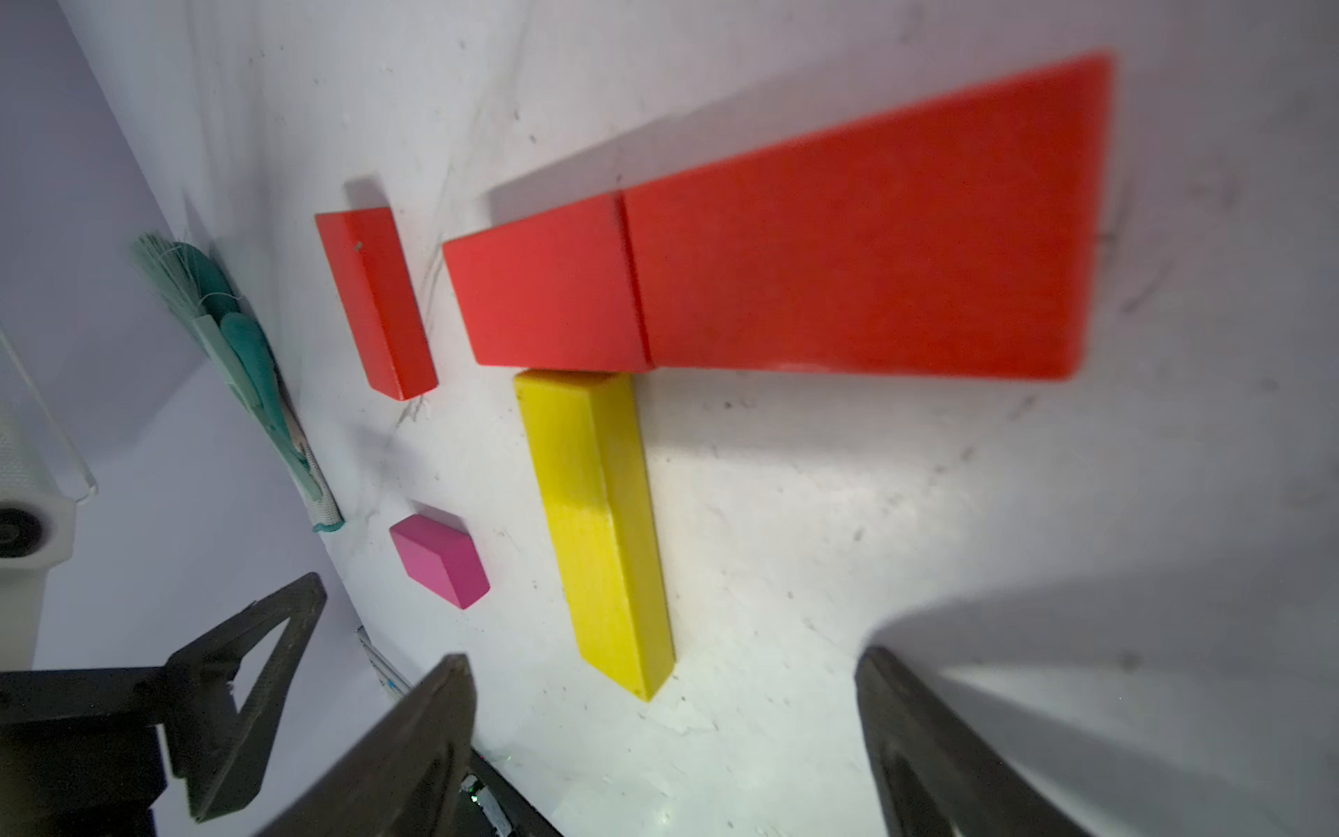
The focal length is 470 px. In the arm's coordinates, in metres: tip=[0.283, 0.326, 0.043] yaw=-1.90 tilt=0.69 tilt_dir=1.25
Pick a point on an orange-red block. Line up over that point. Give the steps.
Orange-red block: pixel (360, 239)
Spot straight below the gripper: (737, 590)
Error right in the picture ~ -0.134 m
Error up in the picture ~ 0.066 m
Picture right, in the arm's axes = (cos(yaw), sin(yaw)) = (cos(-1.90), sin(-1.90)) = (-0.323, -0.946)
Picture up, in the arm's axes = (-sin(yaw), cos(yaw)) = (0.946, -0.323)
Move = error right * picture right + error up * picture up = -0.134 * (-0.323, -0.946) + 0.066 * (0.946, -0.323) = (0.106, 0.105) m
Goal = tip + move = (0.283, 0.326) + (0.106, 0.105) = (0.389, 0.431) m
Length of the move = sqrt(0.106**2 + 0.105**2) = 0.149 m
Lined up to begin with (within 0.02 m)? 0.149 >= 0.02, so no
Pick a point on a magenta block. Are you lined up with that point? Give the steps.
Magenta block: pixel (439, 556)
Spot straight below the gripper: (737, 590)
Error right in the picture ~ -0.134 m
Error up in the picture ~ -0.056 m (measured in the arm's xy plane; from this camera angle, the point appears above the landing spot)
Picture right, in the arm's axes = (cos(yaw), sin(yaw)) = (cos(-1.90), sin(-1.90)) = (-0.323, -0.946)
Picture up, in the arm's axes = (-sin(yaw), cos(yaw)) = (0.946, -0.323)
Move = error right * picture right + error up * picture up = -0.134 * (-0.323, -0.946) + (-0.056) * (0.946, -0.323) = (-0.010, 0.145) m
Goal = tip + move = (0.283, 0.326) + (-0.010, 0.145) = (0.273, 0.471) m
Length of the move = sqrt((-0.010)**2 + 0.145**2) = 0.145 m
Lined up (within 0.02 m)? 0.145 >= 0.02, so no
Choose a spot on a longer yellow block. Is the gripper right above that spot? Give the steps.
Longer yellow block: pixel (579, 408)
Spot straight below the gripper: (737, 590)
Error right in the picture ~ -0.035 m
Error up in the picture ~ 0.041 m
Picture right, in the arm's axes = (cos(yaw), sin(yaw)) = (cos(-1.90), sin(-1.90)) = (-0.323, -0.946)
Picture up, in the arm's axes = (-sin(yaw), cos(yaw)) = (0.946, -0.323)
Move = error right * picture right + error up * picture up = -0.035 * (-0.323, -0.946) + 0.041 * (0.946, -0.323) = (0.050, 0.020) m
Goal = tip + move = (0.283, 0.326) + (0.050, 0.020) = (0.333, 0.346) m
Length of the move = sqrt(0.050**2 + 0.020**2) = 0.054 m
Lined up (within 0.02 m)? 0.054 >= 0.02, so no
